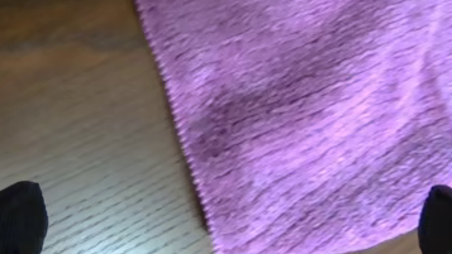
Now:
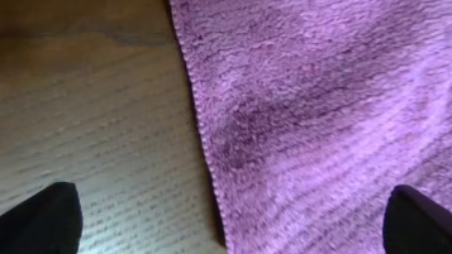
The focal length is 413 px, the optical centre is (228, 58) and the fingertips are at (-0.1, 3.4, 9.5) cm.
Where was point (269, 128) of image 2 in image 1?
[242, 118]
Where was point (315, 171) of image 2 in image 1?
[291, 155]
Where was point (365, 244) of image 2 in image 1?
[347, 222]
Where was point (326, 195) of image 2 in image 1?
[304, 178]
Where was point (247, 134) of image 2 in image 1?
[222, 125]
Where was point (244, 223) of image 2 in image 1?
[225, 207]
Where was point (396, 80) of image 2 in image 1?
[364, 64]
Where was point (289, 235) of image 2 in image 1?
[270, 217]
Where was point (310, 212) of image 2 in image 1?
[290, 195]
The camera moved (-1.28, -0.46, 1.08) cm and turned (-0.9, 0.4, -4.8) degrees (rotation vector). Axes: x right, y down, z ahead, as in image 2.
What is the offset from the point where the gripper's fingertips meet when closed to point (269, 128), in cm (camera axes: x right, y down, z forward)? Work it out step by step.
In image 1: (242, 118)
Lens distortion: small
Without the rotation = (242, 118) rotated by (0.9, -0.4, 4.8) degrees = (234, 112)
Parallax in x = 234 - 269 = -35 px
Pixels from centre = 234 - 228 = 6 px
Depth = (focal length * move right - pixels from centre * move ahead) / parallax = (413 * (-1.28) - 6 * 1.08) / (-35) = (-528.64 - 6.48) / (-35) = -535.12 / (-35) = 15.3 cm
Right of the camera = (x - centre x) * depth / focal length = (269 - 228) * 15.3 / 413 = 1.5 cm
Down from the camera = (y - centre y) * depth / focal length = (128 - 58) * 15.3 / 413 = 2.6 cm
Offset = (right, down, depth) - fingertips = (1.5, 2.6, 15.3) - (-0.1, 3.4, 9.5) = (1.6, -0.8, 5.8) cm
Would the fingertips close on that exact spot? no
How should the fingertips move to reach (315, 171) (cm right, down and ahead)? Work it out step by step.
In image 1: (291, 155)
Lens distortion: small
Without the rotation = (291, 155) rotated by (0.9, -0.4, 4.8) degrees = (280, 153)
Parallax in x = 280 - 315 = -35 px
Pixels from centre = 280 - 228 = 52 px
Depth = (focal length * move right - pixels from centre * move ahead) / parallax = (413 * (-1.28) - 52 * 1.08) / (-35) = (-528.64 - 56.16) / (-35) = -584.8 / (-35) = 16.7 cm
Right of the camera = (x - centre x) * depth / focal length = (315 - 228) * 16.7 / 413 = 3.5 cm
Down from the camera = (y - centre y) * depth / focal length = (171 - 58) * 16.7 / 413 = 4.6 cm
Offset = (right, down, depth) - fingertips = (3.5, 4.6, 16.7) - (-0.1, 3.4, 9.5) = (3.6, 1.2, 7.2) cm
Would the fingertips close on that exact spot? no
